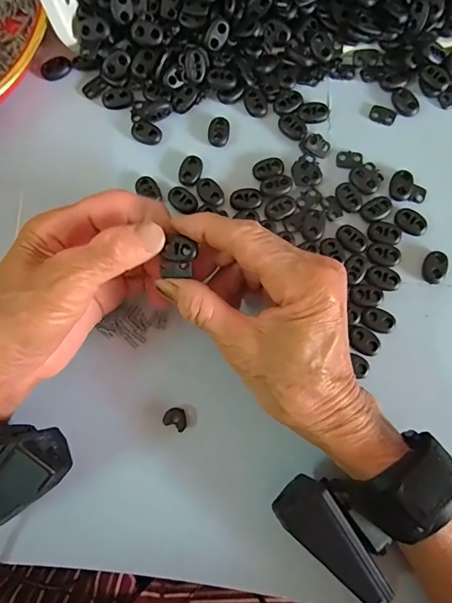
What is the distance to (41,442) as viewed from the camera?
232 mm

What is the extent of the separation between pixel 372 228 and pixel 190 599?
13.38 inches

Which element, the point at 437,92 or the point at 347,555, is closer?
the point at 347,555

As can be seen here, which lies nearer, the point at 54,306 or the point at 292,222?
the point at 54,306

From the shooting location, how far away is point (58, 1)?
0.287 metres

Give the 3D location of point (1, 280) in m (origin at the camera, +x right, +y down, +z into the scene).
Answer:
(-0.110, -0.010, 0.216)

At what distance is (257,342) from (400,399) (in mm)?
117

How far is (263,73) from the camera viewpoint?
0.316 meters

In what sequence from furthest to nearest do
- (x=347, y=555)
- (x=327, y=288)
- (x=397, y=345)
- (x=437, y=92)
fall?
(x=437, y=92), (x=397, y=345), (x=347, y=555), (x=327, y=288)

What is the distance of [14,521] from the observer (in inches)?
10.44

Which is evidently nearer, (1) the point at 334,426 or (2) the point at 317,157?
(1) the point at 334,426

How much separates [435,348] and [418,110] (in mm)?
167

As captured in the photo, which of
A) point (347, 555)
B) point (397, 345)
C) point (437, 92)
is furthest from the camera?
point (437, 92)

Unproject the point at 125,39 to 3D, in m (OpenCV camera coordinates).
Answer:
(-0.070, -0.183, 0.308)

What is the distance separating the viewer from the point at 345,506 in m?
0.231

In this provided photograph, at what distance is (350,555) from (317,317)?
5.25 inches

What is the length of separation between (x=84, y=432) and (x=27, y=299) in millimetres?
106

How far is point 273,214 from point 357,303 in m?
0.081

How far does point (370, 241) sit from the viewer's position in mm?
293

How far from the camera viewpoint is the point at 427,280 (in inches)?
11.41

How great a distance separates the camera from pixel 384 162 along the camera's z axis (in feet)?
1.000

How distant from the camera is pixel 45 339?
0.705 ft

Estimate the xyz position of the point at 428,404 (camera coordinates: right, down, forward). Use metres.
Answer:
(0.127, 0.065, 0.277)
